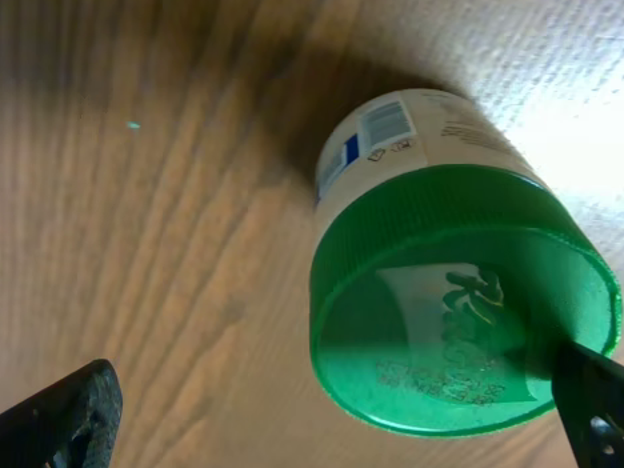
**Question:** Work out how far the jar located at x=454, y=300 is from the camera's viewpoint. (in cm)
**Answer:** Looks like 8.9 centimetres.

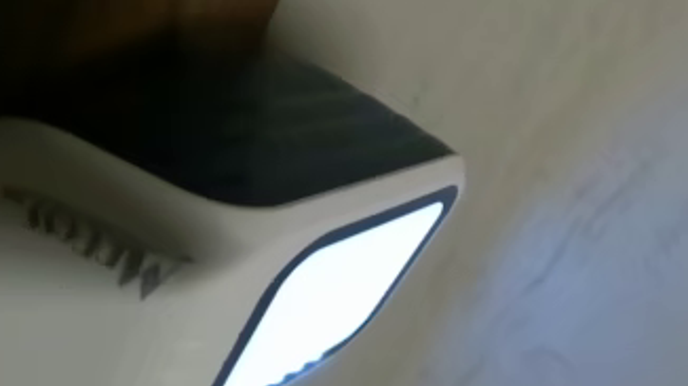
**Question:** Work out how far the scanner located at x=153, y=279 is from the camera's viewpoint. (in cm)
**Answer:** Looks like 12.2 centimetres.

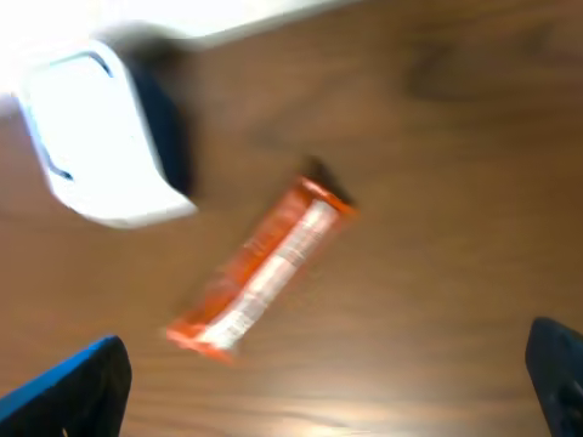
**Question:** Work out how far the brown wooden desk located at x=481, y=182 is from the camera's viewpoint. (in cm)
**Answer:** Looks like 29.1 centimetres.

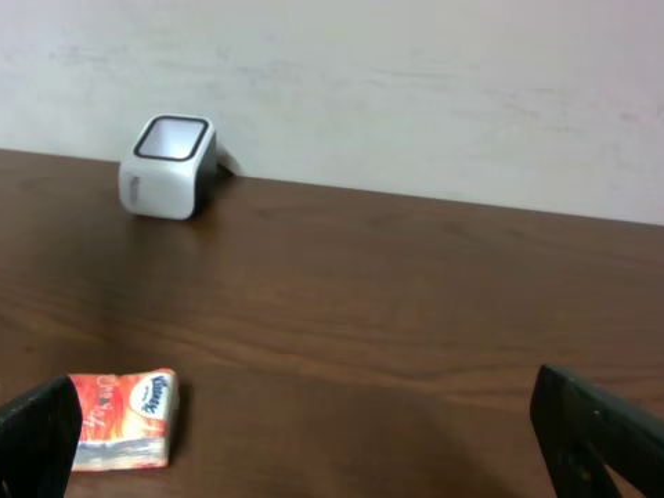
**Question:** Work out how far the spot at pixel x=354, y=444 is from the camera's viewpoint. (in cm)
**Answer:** Looks like 27.5 centimetres.

